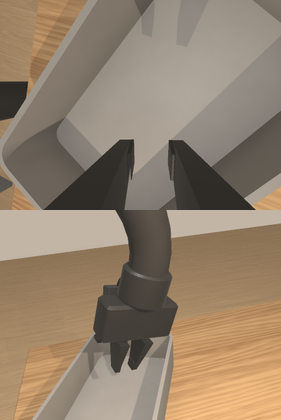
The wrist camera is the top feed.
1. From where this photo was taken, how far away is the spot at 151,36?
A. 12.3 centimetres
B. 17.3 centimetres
B. 17.3 centimetres
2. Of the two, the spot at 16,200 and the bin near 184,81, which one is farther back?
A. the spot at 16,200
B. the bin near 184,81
A. the spot at 16,200
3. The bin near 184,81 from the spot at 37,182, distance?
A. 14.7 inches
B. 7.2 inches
B. 7.2 inches
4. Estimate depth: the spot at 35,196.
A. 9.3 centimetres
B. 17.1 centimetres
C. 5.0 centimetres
B. 17.1 centimetres
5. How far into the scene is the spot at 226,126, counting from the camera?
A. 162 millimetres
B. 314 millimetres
A. 162 millimetres
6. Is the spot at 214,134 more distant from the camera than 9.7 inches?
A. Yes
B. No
B. No
